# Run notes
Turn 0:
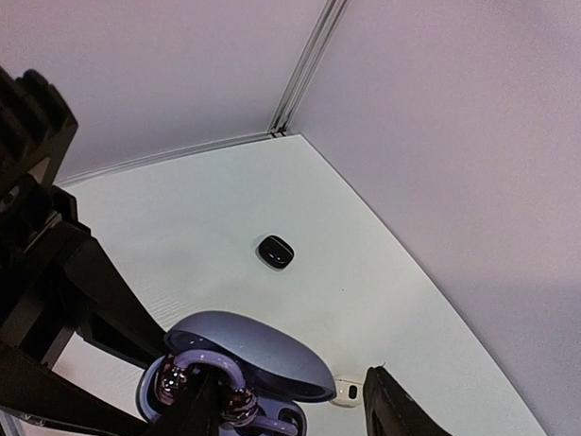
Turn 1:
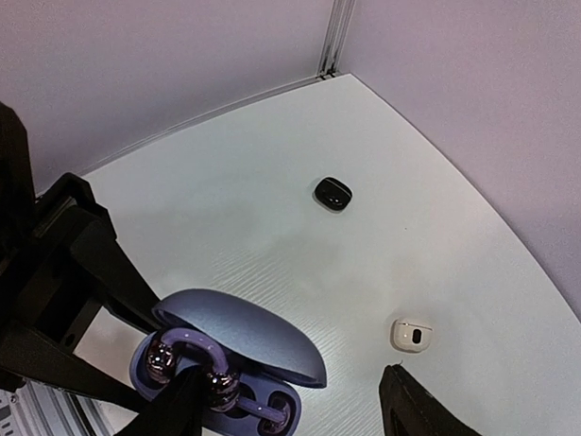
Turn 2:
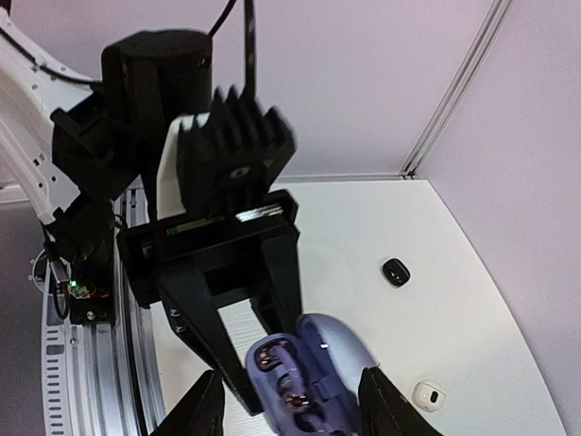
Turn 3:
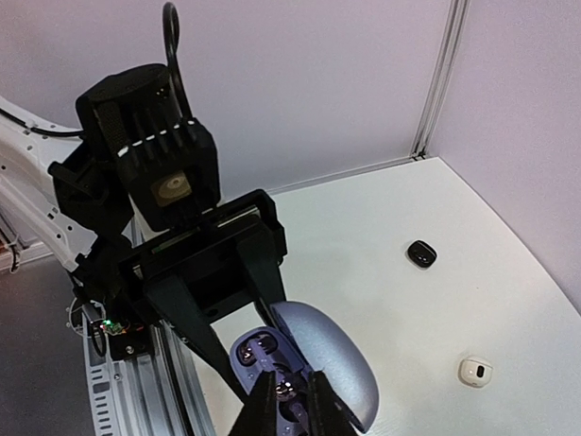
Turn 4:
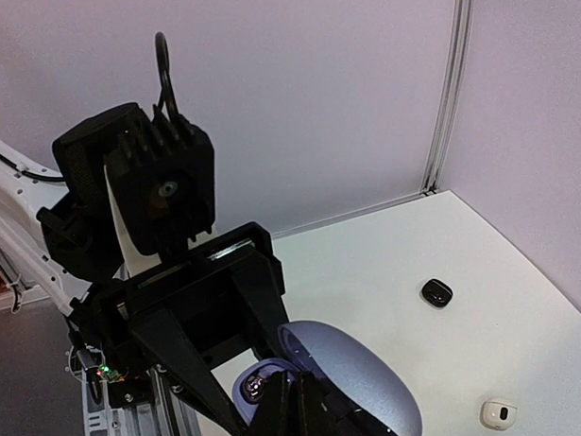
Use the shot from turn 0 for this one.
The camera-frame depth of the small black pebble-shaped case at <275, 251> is 495 mm.
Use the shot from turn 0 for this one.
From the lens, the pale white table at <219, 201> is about 537 mm away.
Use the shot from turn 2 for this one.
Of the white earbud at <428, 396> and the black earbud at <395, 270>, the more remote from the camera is the black earbud.
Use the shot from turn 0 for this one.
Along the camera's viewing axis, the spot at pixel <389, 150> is 610 mm out.
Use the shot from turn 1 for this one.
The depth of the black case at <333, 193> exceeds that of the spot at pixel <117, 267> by 361 mm.
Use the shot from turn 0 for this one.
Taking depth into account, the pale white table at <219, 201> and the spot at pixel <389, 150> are 341 mm apart.
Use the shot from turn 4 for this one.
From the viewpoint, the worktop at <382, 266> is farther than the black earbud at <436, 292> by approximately 77 mm.
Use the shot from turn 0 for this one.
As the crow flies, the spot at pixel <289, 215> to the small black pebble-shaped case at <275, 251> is 104 mm.
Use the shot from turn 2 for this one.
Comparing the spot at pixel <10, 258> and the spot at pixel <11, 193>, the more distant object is the spot at pixel <11, 193>.
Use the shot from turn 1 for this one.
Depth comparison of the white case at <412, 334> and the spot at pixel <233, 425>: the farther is the white case at <412, 334>.
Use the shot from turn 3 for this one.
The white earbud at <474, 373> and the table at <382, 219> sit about 339 mm from each other.
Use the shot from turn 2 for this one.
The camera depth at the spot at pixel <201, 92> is 177 mm.
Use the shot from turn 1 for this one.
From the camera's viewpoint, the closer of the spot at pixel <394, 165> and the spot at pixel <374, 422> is the spot at pixel <374, 422>.
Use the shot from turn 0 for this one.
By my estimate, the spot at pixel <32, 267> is 87 mm from the camera.
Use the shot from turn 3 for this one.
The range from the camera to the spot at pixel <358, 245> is 578 mm.
